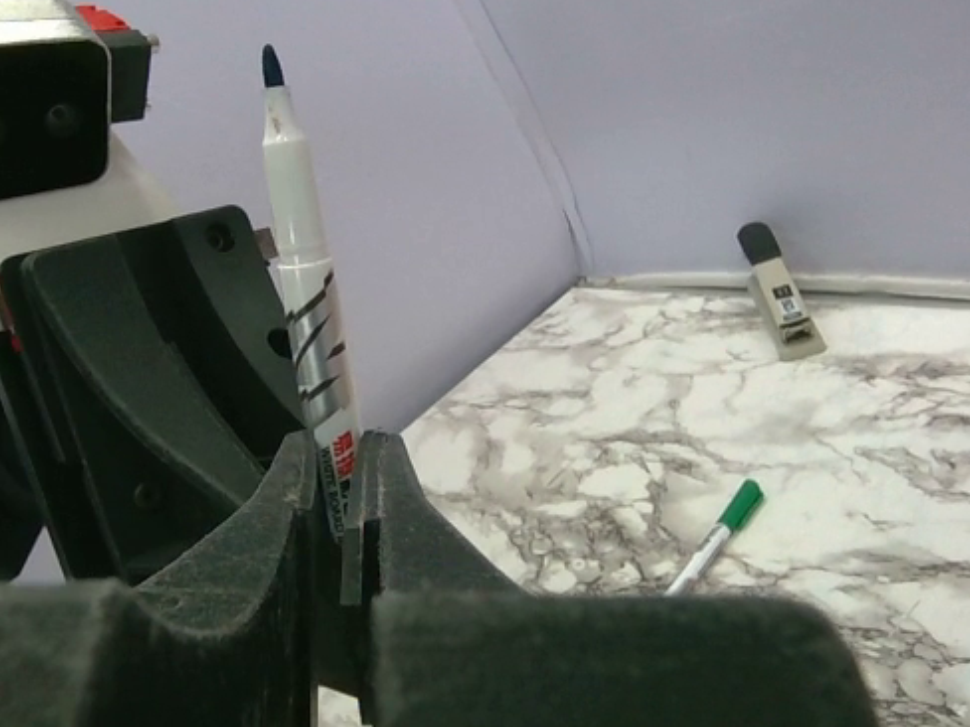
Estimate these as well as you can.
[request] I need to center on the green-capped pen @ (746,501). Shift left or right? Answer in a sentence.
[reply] In the photo, the green-capped pen @ (746,501) is found to the right of the gripper.
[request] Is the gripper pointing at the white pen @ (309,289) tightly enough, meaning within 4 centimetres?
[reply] Yep
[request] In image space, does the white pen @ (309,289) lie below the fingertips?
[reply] Nope.
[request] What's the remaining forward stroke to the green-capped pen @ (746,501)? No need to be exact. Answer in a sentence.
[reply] The forward distance from the fingertips along the tool axis to the green-capped pen @ (746,501) is 6 inches.
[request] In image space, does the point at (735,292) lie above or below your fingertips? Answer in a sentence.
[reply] The point at (735,292) appears above the fingertips in the 2D image.
